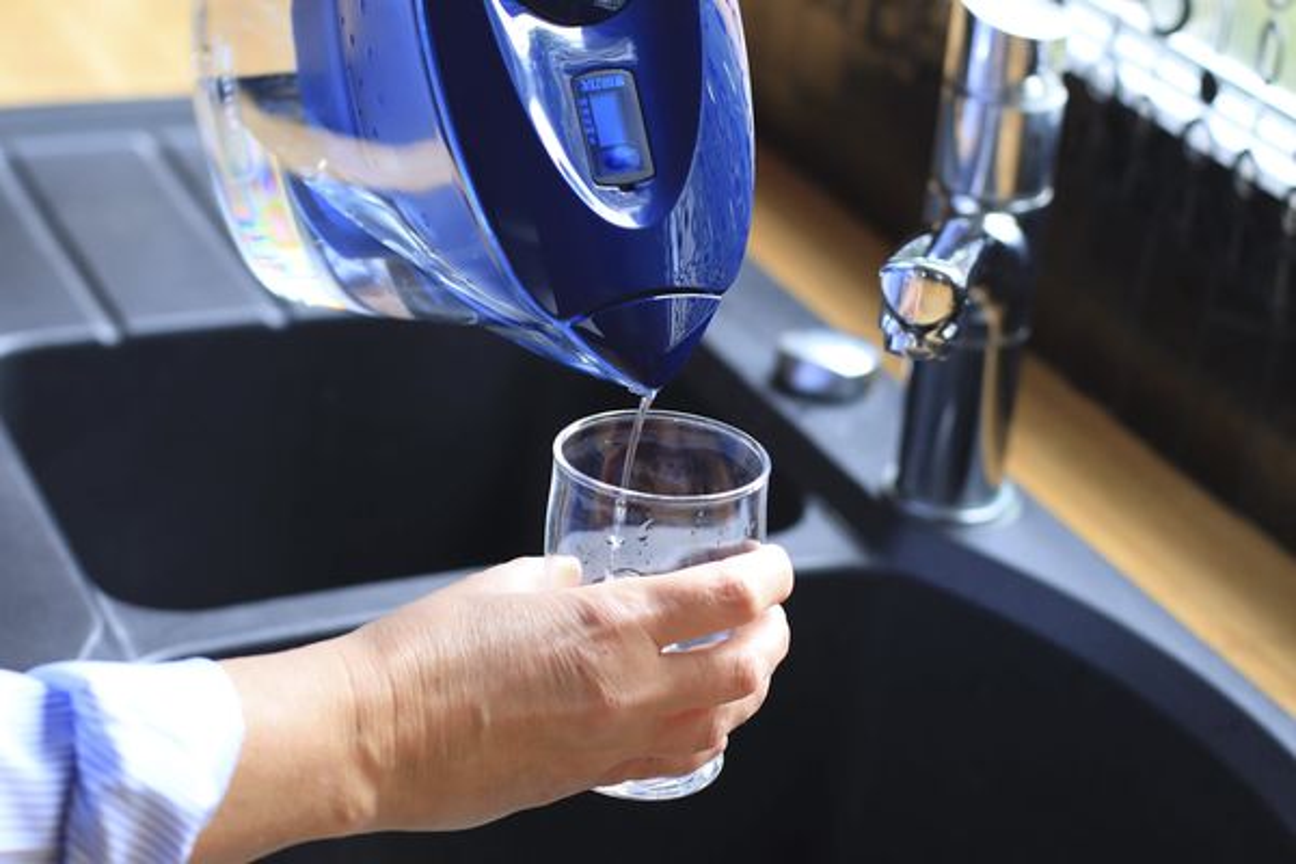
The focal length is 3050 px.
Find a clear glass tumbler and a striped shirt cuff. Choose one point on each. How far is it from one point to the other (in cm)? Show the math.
Clear glass tumbler: at (657, 515), depth ≈ 98.0 cm
Striped shirt cuff: at (143, 754), depth ≈ 91.7 cm
Gap across the image ≈ 17.0 cm
Depth gap = 98.0 − 91.7 = 6.3 cm
Total distance = √(gap across the image² + depth gap²) = √(17.0² + 6.3²) = 18.1 cm
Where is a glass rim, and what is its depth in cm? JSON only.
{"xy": [657, 495], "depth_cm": 99.6}
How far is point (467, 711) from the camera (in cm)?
96.0
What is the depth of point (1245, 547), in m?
1.265
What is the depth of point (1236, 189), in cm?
128.8
